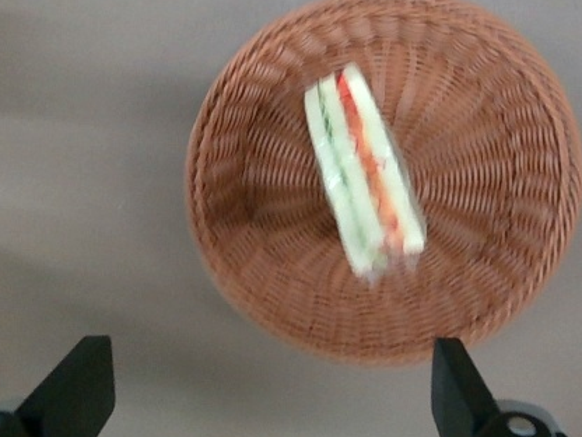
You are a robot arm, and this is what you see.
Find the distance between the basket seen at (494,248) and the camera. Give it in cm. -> ~44.6 cm
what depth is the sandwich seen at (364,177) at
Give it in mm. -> ~356 mm
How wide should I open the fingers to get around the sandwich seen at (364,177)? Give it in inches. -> ~2.1 in
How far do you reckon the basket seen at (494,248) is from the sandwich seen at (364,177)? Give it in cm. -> ~15.8 cm
